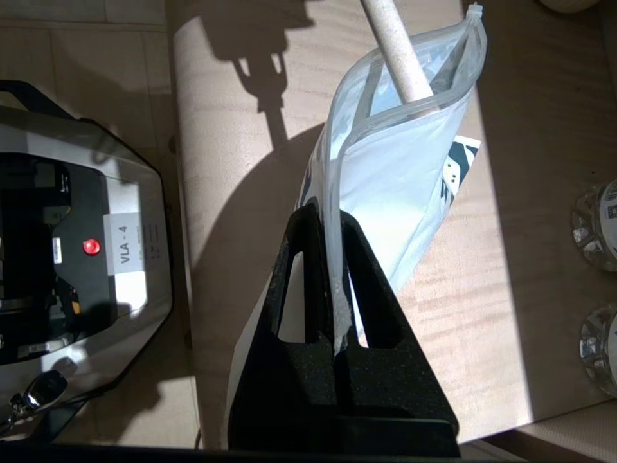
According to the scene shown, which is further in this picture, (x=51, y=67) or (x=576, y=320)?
(x=51, y=67)

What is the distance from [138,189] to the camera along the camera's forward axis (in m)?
0.694

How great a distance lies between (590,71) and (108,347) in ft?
2.292

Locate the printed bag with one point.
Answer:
(393, 174)

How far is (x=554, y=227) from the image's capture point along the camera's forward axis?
0.321 metres

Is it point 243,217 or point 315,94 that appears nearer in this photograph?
point 243,217

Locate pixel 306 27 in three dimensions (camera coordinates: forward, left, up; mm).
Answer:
(269, 1, 133)

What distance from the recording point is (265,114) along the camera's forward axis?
250mm

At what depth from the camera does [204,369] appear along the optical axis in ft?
0.776

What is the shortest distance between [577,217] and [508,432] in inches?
6.55

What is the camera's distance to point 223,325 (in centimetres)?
23.0

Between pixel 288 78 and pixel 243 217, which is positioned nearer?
pixel 243 217

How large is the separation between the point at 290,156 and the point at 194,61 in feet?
0.272

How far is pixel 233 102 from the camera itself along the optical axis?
245 mm

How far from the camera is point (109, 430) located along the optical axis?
31.78 inches

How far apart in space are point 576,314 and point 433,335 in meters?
0.128

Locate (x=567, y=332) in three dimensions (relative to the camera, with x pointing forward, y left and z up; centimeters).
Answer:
(30.9, -18.8, -7.3)

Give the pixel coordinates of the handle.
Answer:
(394,51)

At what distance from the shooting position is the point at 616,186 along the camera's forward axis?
302 mm
